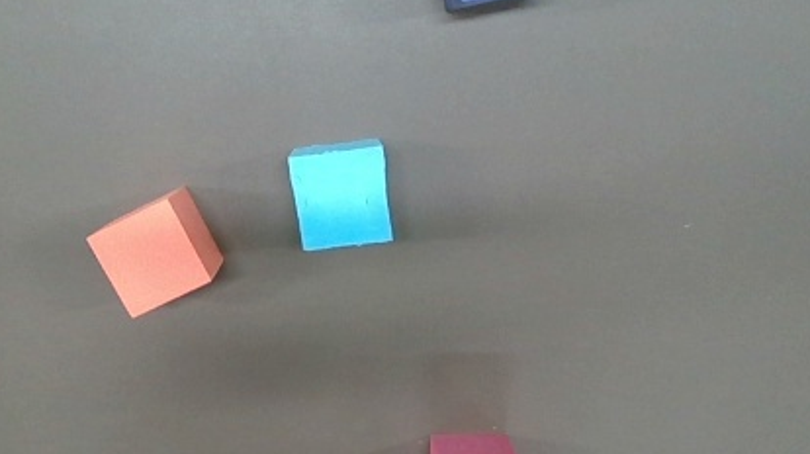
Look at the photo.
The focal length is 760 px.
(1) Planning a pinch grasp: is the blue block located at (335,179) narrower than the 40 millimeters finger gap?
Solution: No
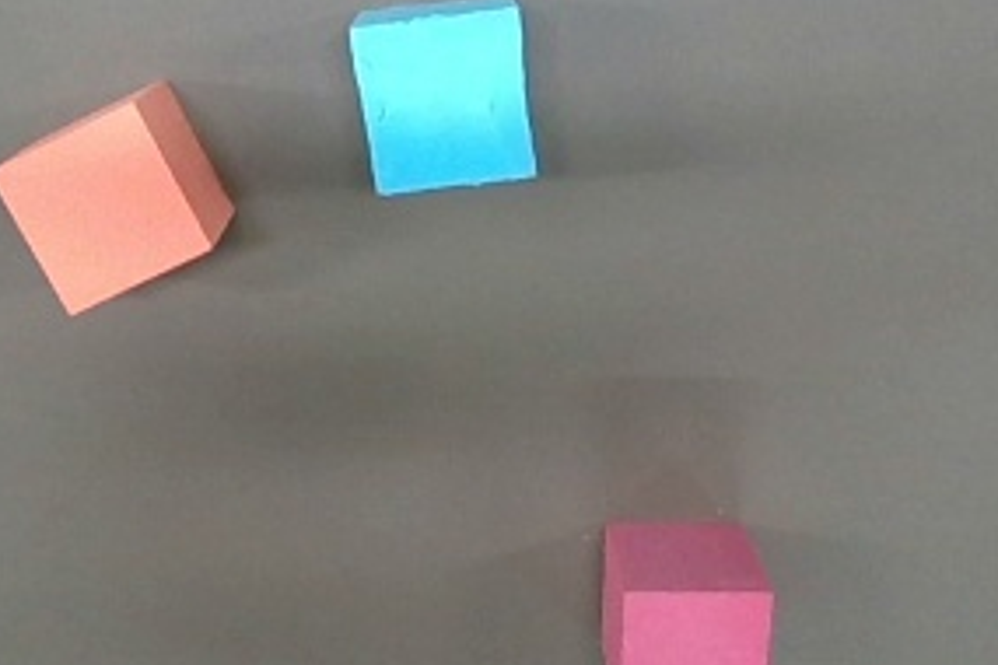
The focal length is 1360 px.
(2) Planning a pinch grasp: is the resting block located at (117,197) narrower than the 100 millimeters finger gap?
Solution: Yes
